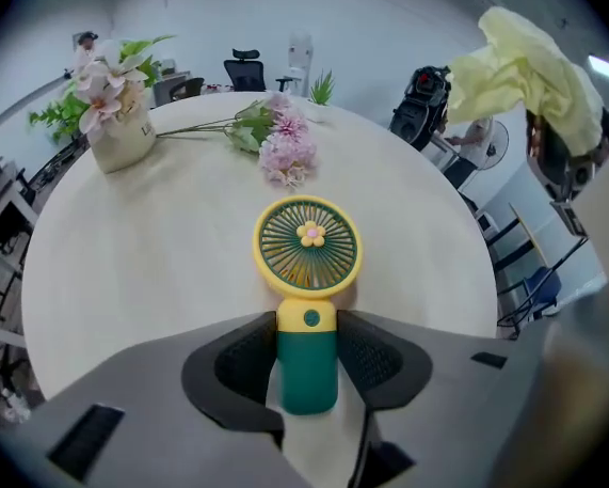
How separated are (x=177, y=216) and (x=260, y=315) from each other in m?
0.143

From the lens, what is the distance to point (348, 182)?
229 millimetres

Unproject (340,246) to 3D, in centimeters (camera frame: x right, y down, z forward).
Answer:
(2.5, 0.2, 11.0)

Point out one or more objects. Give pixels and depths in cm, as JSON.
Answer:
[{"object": "little yellow-and-green handheld fan", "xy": [307, 273], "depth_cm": 10.4}]

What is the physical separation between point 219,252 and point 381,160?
347 mm

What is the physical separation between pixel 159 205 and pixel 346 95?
2.734 m

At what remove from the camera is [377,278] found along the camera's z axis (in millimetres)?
156

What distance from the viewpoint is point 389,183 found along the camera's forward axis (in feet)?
0.847

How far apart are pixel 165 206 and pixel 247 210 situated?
0.333 ft

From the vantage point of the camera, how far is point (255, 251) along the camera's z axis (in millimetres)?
104

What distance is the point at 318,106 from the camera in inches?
12.83

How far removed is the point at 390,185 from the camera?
0.254 m

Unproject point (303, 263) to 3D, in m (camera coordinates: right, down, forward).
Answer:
(-0.001, 0.013, 0.106)

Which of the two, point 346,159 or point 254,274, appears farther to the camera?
point 346,159

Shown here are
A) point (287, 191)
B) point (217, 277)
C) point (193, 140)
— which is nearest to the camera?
point (217, 277)

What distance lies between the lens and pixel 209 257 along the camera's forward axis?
0.439 ft

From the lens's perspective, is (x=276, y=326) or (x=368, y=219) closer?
(x=276, y=326)

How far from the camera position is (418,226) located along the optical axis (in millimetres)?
213
